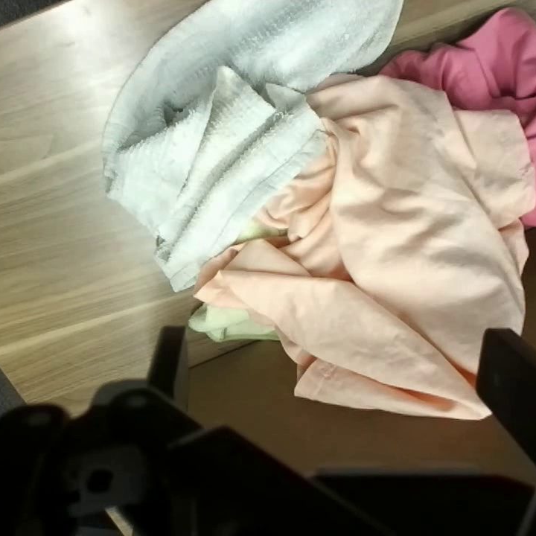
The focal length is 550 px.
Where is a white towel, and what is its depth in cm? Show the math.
Pixel: (215, 127)
Edges: (170, 31), (307, 163)
Size in pixels = sqrt((307 - 170)**2 + (163 - 31)**2) = 190 px
Real size ~ 15.2 cm
Depth = focal length * real size / size in pixels = 550 * 15.2 / 190 = 44.0 cm
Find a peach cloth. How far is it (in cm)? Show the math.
Pixel: (383, 284)
Edges: (329, 403), (426, 87)
Size in pixels = sqrt((426 - 329)**2 + (403 - 87)**2) = 331 px
Real size ~ 26.2 cm
Depth = focal length * real size / size in pixels = 550 * 26.2 / 331 = 43.5 cm
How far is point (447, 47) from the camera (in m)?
0.433
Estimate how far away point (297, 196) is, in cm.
44.0
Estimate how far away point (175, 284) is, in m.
0.536
